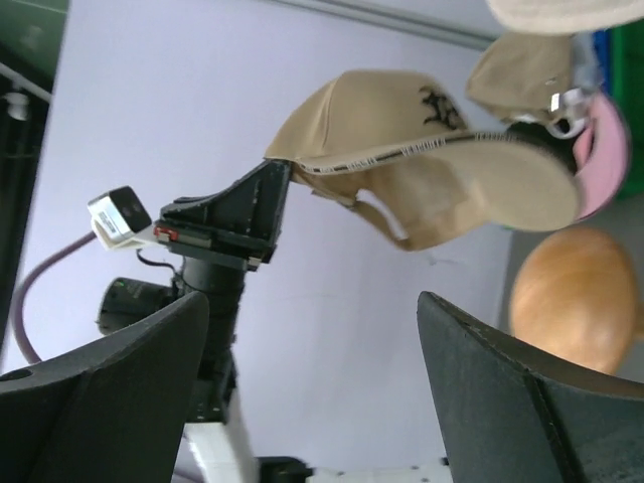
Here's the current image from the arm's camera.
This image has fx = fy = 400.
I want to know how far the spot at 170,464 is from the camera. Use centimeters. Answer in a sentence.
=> Its depth is about 11.0 cm.
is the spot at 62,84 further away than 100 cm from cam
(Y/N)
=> N.
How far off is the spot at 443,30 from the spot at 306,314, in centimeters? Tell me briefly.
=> About 64.7 cm apart.
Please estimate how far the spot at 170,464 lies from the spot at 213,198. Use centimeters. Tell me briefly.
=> 25.3 cm or so.
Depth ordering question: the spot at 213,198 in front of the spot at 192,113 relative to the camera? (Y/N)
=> Y.
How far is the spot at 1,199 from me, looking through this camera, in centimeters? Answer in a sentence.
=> The depth is 220.8 cm.
